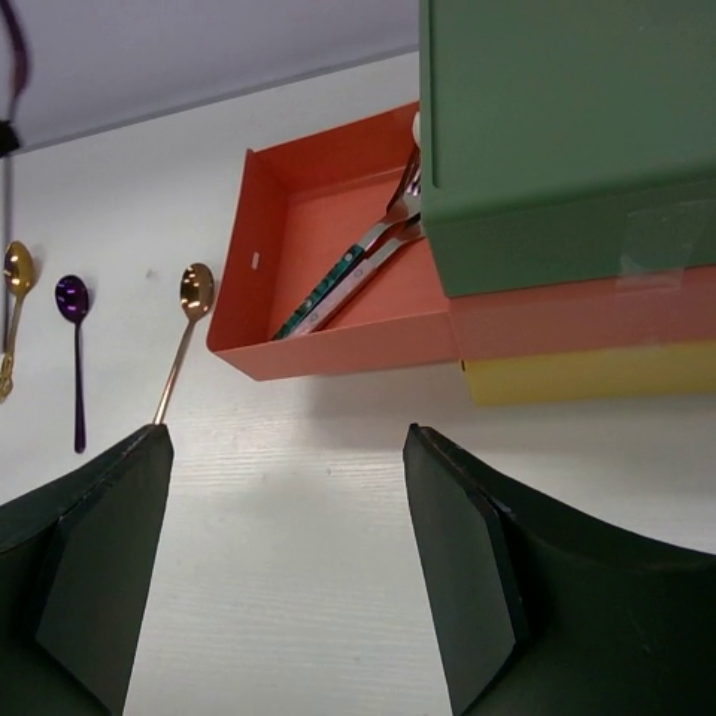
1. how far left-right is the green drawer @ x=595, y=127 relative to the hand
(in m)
Something like 0.13 m right.
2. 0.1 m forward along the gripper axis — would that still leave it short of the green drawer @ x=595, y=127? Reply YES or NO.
YES.
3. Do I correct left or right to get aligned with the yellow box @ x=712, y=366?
I'm going with right.
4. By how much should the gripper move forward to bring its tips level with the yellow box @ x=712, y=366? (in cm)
Looks like 14 cm.
